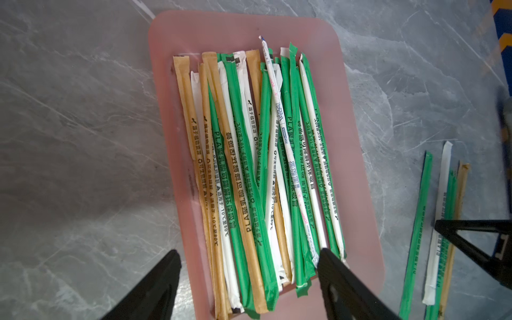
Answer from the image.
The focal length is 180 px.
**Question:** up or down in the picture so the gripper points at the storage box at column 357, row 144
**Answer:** It's up.

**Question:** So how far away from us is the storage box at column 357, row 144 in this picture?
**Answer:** Roughly 0.194 m.

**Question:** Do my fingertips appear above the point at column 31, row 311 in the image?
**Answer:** Yes.

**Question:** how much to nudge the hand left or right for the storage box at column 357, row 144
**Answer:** 0.115 m to the right, roughly.

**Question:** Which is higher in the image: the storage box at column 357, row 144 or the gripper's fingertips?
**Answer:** The storage box at column 357, row 144 is higher in the image.

